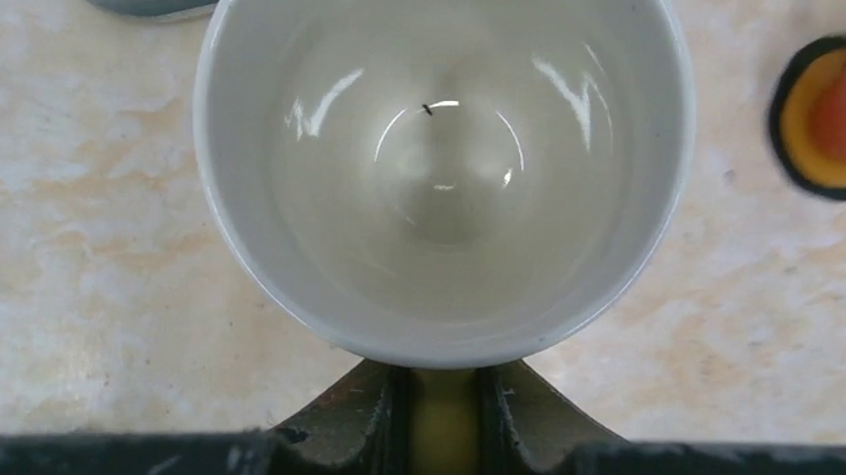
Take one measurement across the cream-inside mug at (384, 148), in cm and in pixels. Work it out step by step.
Actual size ≈ 7.6 cm
Opposite edges: (196, 148), (691, 148)
Apparent size = 691 - 196 = 495 px
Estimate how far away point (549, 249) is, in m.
0.108
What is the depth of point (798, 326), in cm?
27.8
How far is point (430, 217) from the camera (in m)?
0.129
